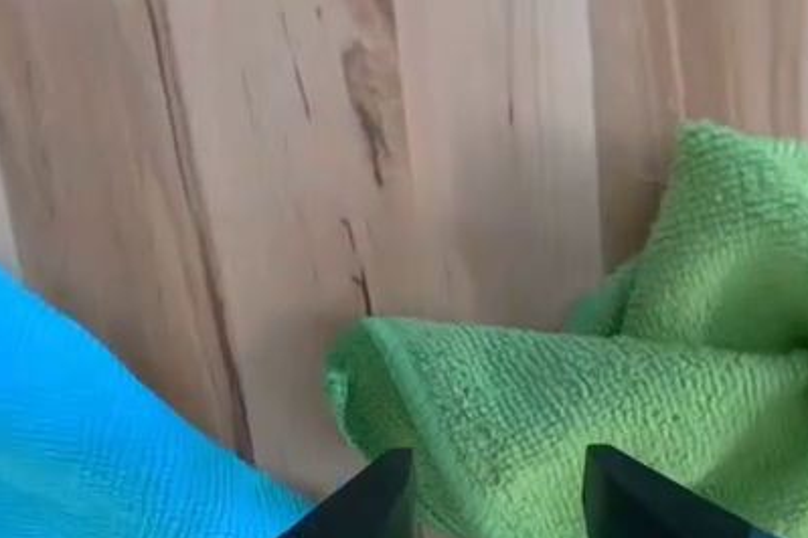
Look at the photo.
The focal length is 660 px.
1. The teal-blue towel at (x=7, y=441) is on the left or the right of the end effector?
Left.
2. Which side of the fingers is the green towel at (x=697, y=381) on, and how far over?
Right: 4 centimeters.
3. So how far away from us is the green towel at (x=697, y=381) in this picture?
13 centimeters.
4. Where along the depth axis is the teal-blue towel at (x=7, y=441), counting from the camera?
13 centimeters.
